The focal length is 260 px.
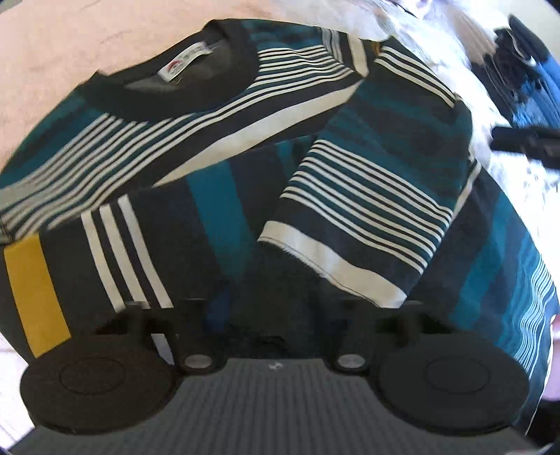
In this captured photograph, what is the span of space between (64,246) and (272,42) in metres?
0.278

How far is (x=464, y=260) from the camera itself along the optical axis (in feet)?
0.599

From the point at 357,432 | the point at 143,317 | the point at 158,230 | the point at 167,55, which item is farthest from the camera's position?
the point at 167,55

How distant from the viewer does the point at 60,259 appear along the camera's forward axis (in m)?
0.118

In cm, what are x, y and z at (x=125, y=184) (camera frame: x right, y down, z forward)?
(-10.8, -3.3, 15.5)

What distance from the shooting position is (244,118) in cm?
19.6

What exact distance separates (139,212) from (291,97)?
0.165 metres

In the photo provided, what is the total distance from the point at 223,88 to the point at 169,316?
0.195 metres

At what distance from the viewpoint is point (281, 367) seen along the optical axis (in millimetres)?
61

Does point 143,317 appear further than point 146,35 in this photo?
No

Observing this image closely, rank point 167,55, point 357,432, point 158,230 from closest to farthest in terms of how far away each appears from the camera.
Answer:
point 357,432 → point 158,230 → point 167,55

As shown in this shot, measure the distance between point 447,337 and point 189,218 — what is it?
144 millimetres

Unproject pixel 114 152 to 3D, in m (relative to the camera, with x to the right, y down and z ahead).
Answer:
(-0.124, -0.060, 0.159)

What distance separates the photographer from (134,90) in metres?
0.173

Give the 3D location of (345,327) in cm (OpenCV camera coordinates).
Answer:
(2.1, 3.1, 7.9)

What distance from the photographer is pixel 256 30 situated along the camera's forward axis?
22.8 centimetres

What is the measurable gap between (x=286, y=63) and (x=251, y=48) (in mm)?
41

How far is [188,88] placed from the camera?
19.1 centimetres

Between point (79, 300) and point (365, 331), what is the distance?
15.0cm

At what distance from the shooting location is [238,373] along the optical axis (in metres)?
0.058

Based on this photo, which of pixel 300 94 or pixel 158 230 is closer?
pixel 158 230

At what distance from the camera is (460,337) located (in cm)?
6.2

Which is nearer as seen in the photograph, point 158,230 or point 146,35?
point 158,230
